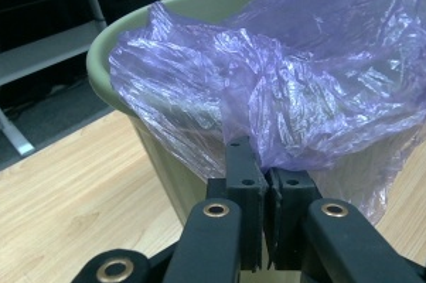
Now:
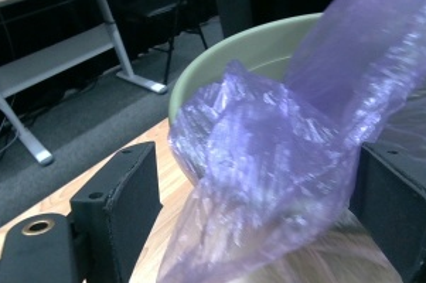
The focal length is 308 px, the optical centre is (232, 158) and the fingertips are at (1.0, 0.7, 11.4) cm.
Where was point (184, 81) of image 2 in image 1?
[106, 34]
